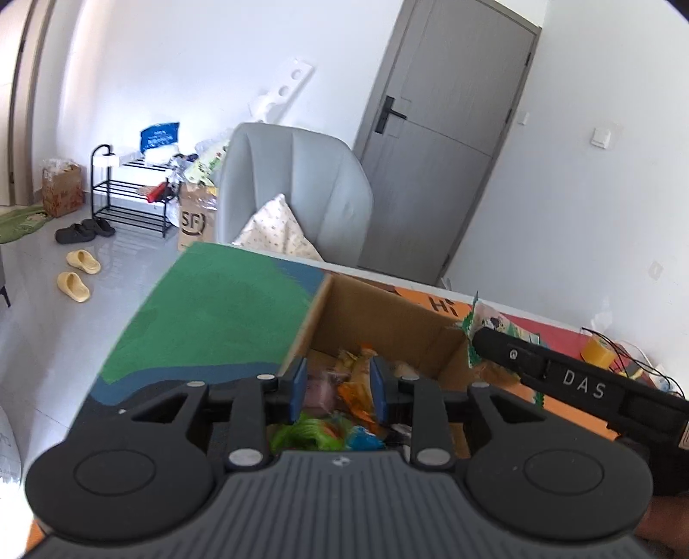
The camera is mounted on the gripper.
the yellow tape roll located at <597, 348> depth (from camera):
51.3 centimetres
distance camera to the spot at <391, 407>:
9.9 centimetres
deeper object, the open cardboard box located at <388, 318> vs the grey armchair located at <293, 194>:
the grey armchair
